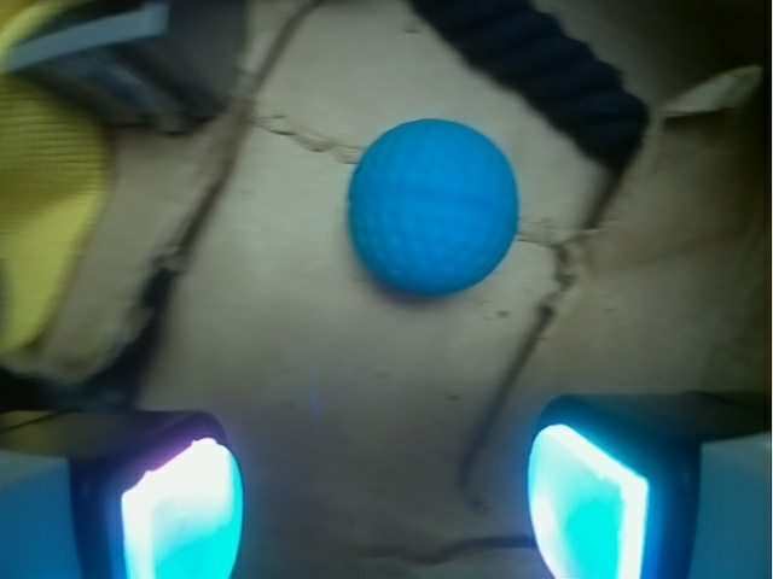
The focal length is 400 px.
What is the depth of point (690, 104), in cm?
8.3
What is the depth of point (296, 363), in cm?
11.4
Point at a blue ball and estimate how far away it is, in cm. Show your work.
Pixel: (434, 205)
Endpoints: (433, 120), (433, 294)
Span in the image = 294 - 120 = 174 px
Physical span ≈ 4.3 cm
Distance from the camera = focal length · physical span / span in the image = 400 · 4.3 / 174 = 9.9 cm
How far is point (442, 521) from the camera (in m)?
0.112
